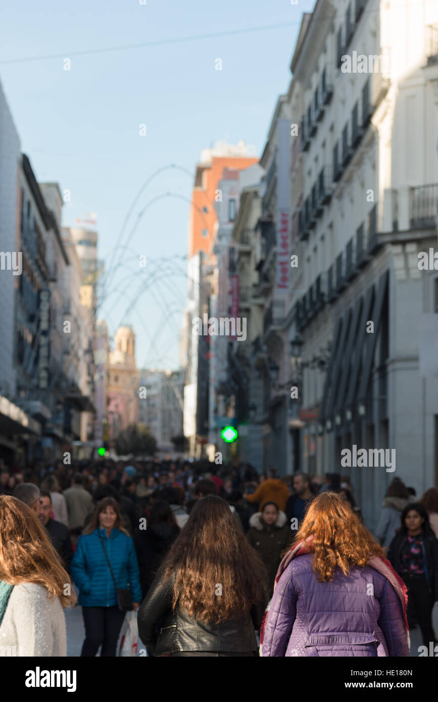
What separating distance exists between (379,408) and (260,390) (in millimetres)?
40689

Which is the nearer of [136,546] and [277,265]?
[136,546]

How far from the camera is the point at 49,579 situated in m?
4.33

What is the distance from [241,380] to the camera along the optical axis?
7038 centimetres

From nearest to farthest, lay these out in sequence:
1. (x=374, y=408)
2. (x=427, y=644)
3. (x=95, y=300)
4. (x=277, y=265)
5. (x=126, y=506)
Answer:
(x=427, y=644), (x=126, y=506), (x=374, y=408), (x=95, y=300), (x=277, y=265)

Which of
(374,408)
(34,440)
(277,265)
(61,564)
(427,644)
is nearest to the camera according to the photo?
(61,564)

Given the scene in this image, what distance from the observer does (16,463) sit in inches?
2072

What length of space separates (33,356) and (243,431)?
1234cm

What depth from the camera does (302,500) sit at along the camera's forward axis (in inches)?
561

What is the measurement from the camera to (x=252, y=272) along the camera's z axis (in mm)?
73125

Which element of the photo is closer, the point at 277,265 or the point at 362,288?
the point at 362,288

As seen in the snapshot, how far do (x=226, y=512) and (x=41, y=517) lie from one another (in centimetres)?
518

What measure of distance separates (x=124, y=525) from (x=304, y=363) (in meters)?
27.7

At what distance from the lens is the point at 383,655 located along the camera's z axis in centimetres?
492

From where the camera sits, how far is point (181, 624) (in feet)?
17.0

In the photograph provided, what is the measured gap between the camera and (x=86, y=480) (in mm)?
21250

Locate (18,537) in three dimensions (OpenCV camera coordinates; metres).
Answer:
(-0.79, 0.73, 4.39)

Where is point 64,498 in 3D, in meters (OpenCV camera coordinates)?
(-2.13, 2.03, 15.37)

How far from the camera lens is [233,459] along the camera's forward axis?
68562 millimetres

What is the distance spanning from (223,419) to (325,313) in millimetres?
13147

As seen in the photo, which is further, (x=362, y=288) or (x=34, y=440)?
(x=34, y=440)

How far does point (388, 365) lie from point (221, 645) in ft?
68.0

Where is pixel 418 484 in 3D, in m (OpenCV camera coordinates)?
(4.33, 2.89, 24.20)
